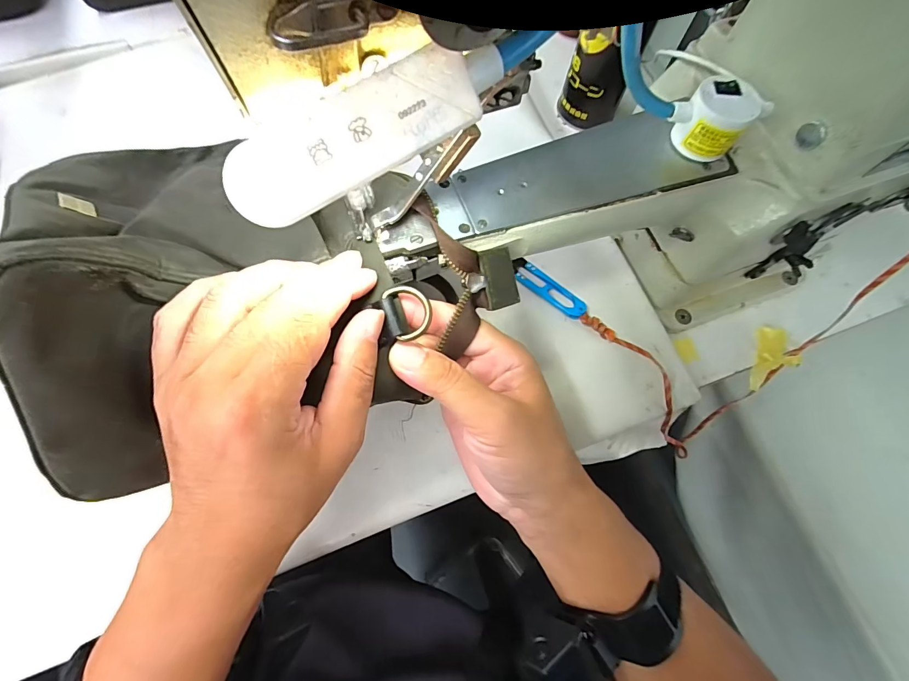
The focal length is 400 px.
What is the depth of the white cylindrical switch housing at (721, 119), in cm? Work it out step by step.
Edge pixels: (678, 152), (748, 83)
Actual span ≈ 5.9 cm
Span in the image = √((748 − 678)² + (152 − 83)²) = 98 px
Depth = focal length × actual span / span in the image = 400 × 5.9 / 98 = 24.1 cm
